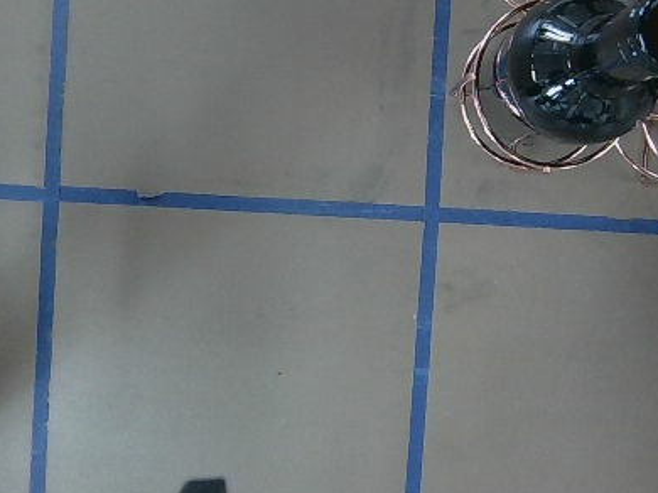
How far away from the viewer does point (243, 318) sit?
52.1 centimetres
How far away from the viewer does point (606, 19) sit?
30.7 centimetres
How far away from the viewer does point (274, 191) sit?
51.1 centimetres
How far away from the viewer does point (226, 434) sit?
53.0 centimetres
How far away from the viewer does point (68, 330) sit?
52.9 centimetres
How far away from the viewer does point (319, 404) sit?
52.4 centimetres
